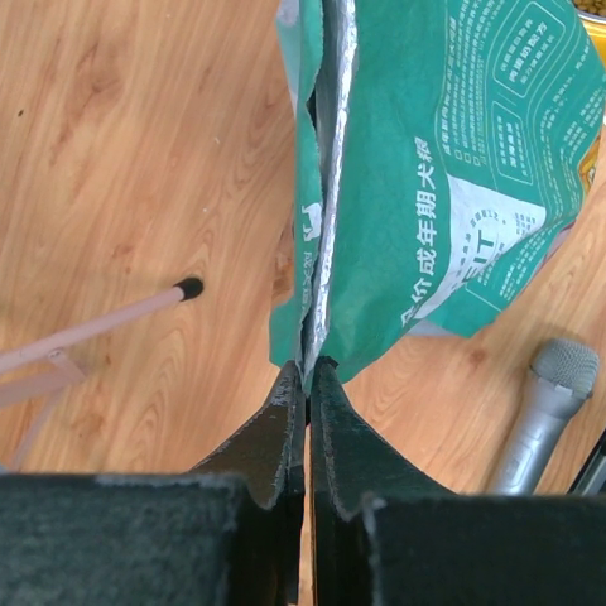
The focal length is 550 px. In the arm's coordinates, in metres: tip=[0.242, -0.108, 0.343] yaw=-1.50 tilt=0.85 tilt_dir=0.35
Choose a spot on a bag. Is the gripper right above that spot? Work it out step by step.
Bag: at (447, 89)
Spot straight below the gripper: (426, 298)
Gap right in the image ~ 0.031 m
Gap up in the image ~ 0.090 m
Image right, in the arm's axes = (cos(yaw), sin(yaw)) = (cos(-1.50), sin(-1.50)) = (0.071, -0.997)
Image up, in the arm's axes = (-sin(yaw), cos(yaw)) = (0.997, 0.071)
Move = gap right * image right + gap up * image up = 0.031 * (0.071, -0.997) + 0.090 * (0.997, 0.071) = (0.092, -0.025) m
New position = tip + move = (0.242, -0.108) + (0.092, -0.025) = (0.334, -0.133) m
Length of the move = sqrt(0.092**2 + (-0.025)**2) = 0.095 m
Lined up (within 0.02 m)? 0.095 >= 0.02, so no
